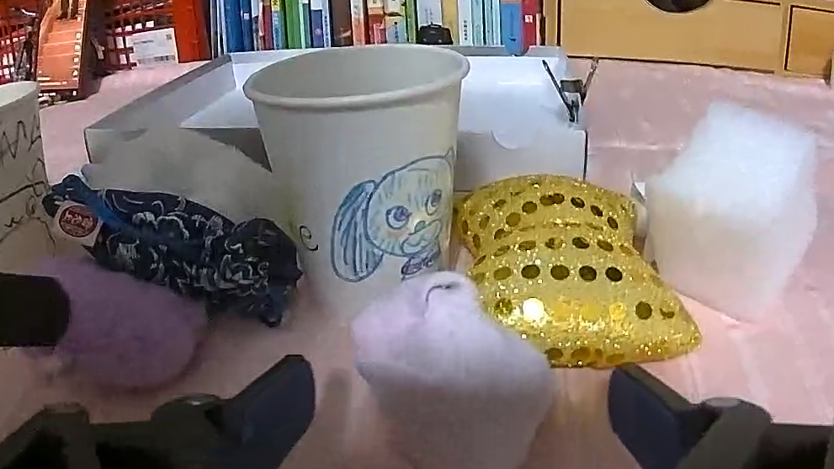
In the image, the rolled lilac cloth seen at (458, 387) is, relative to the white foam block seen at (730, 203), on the left.
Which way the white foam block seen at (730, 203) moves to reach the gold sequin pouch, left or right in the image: left.
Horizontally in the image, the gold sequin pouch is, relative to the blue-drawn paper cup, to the right.
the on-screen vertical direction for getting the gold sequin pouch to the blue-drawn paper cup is up
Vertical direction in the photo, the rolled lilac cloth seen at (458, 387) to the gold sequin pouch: up.
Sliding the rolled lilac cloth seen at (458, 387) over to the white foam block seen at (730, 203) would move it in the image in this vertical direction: up.
